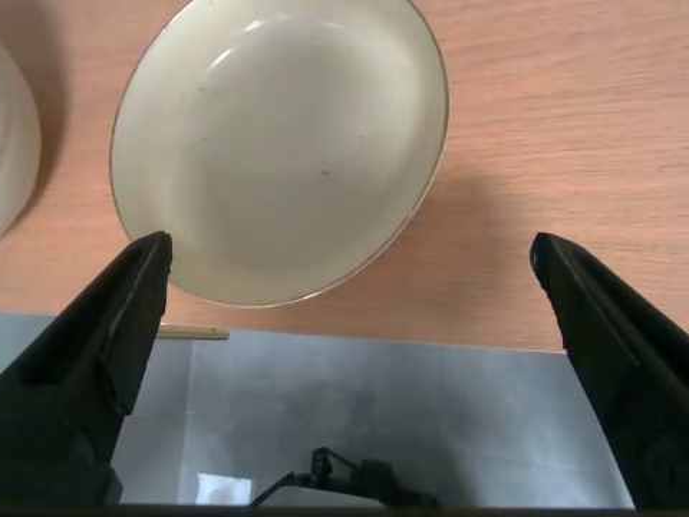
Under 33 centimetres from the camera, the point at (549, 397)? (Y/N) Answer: N
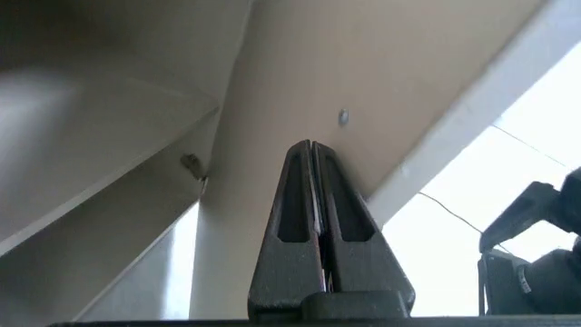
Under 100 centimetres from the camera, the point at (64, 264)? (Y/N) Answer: Y
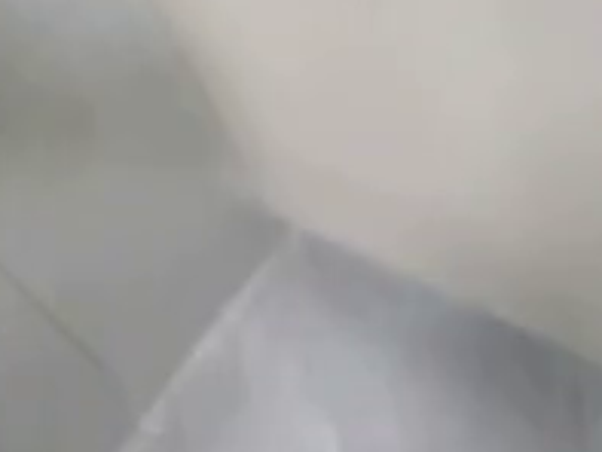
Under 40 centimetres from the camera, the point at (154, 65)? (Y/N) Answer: N
